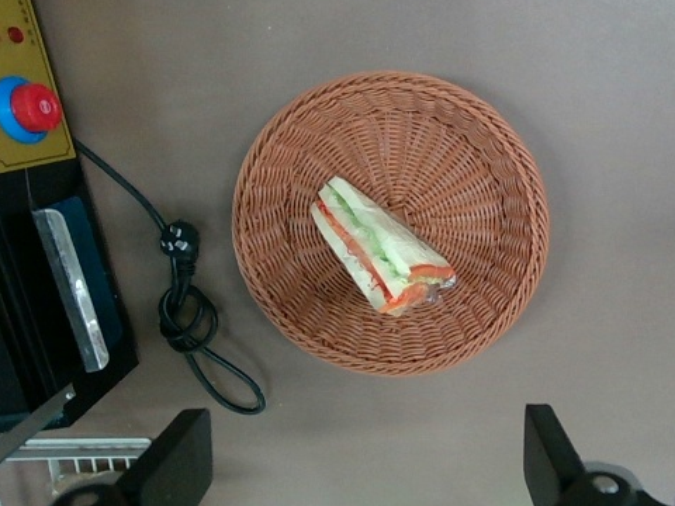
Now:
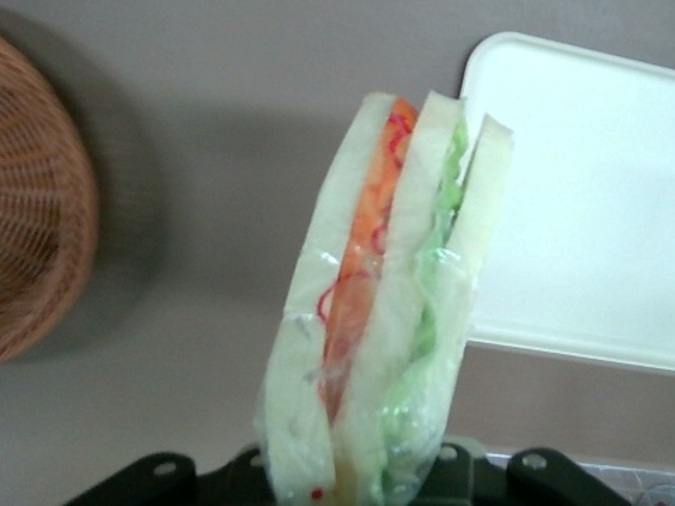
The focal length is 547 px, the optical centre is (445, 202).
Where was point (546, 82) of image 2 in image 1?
out of view
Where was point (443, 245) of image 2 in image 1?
out of view
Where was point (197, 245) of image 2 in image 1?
[602, 214]
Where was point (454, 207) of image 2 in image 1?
out of view
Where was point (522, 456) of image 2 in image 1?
on the gripper
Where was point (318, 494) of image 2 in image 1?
moved
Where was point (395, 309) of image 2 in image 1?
out of view
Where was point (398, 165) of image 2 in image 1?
out of view
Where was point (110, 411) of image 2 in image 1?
[555, 369]
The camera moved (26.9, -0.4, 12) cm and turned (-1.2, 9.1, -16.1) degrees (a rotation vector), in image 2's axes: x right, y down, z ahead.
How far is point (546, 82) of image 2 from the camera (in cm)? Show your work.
Same point in image 1: out of view, so can't triangulate
Depth by eye ≈ 44.3 cm
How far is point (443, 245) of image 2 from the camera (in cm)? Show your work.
Same point in image 1: out of view, so can't triangulate
Depth by eye ≈ 13.9 cm
